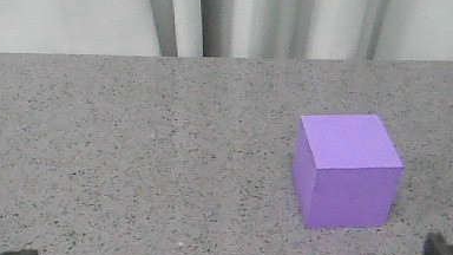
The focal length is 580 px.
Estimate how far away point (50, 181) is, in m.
0.46
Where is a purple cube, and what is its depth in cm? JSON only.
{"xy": [348, 165], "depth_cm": 39.3}
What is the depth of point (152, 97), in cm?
54.9
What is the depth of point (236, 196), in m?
0.45
